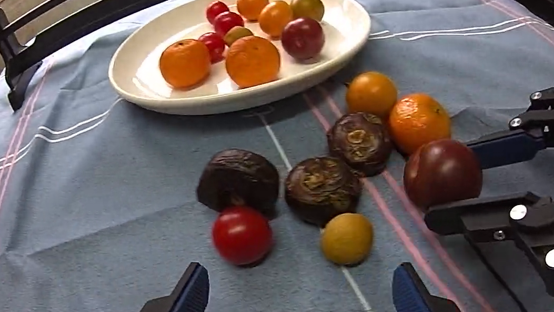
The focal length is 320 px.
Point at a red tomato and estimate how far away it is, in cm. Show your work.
Position in the image: (241, 234)
Endpoints: (212, 235), (272, 235)
Span in pixels = 272 - 212 = 60 px
True span ≈ 3.0 cm
Depth = focal length · true span / span in pixels = 320 · 3.0 / 60 = 16.0 cm
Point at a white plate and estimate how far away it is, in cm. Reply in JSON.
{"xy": [133, 72], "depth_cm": 27.2}
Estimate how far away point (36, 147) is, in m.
0.23
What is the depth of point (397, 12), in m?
0.36
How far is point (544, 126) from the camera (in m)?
0.13
